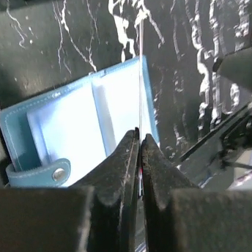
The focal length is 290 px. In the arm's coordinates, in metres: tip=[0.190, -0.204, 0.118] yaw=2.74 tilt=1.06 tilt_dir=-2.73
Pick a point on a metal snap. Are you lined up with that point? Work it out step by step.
Metal snap: pixel (58, 174)
Going straight down, the gripper lands at: (46, 111)
Error right in the picture ≈ -0.001 m
Error up in the picture ≈ -0.045 m
Picture right, in the arm's axes = (cos(yaw), sin(yaw)) = (cos(2.74), sin(2.74)) = (-0.920, 0.391)
Picture up, in the arm's axes = (-sin(yaw), cos(yaw)) = (-0.391, -0.920)
Move = error right · picture right + error up · picture up = -0.001 · (-0.920, 0.391) + (-0.045) · (-0.391, -0.920) = (0.019, 0.041) m
New position = tip + move = (0.190, -0.204) + (0.019, 0.041) = (0.209, -0.163) m
Length of the move = √(0.019² + 0.041²) = 0.045 m
Lined up (within 0.02 m)? 0.045 ≥ 0.02, so no
